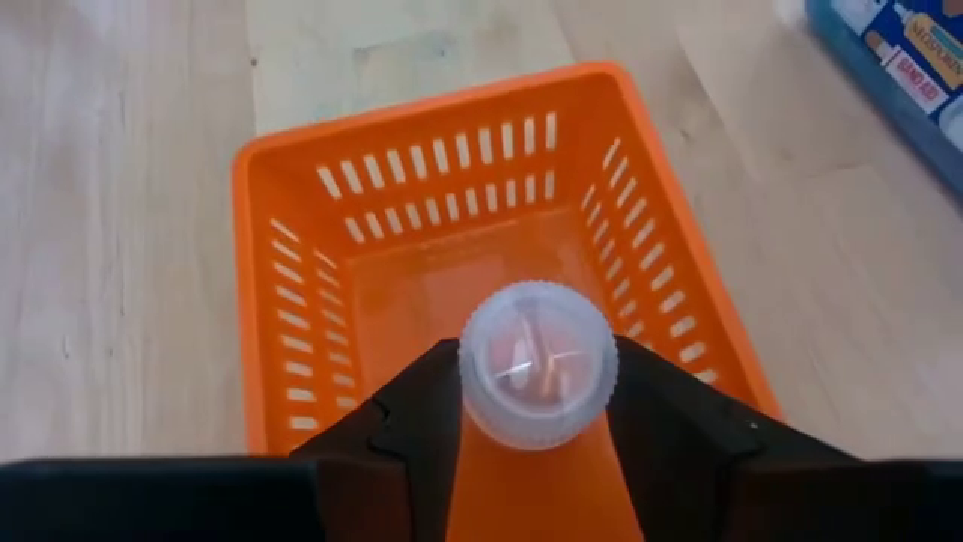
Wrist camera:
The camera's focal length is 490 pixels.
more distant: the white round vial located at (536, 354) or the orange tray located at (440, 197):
The orange tray.
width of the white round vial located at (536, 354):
3 centimetres.
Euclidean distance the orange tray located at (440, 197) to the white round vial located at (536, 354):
9 centimetres.
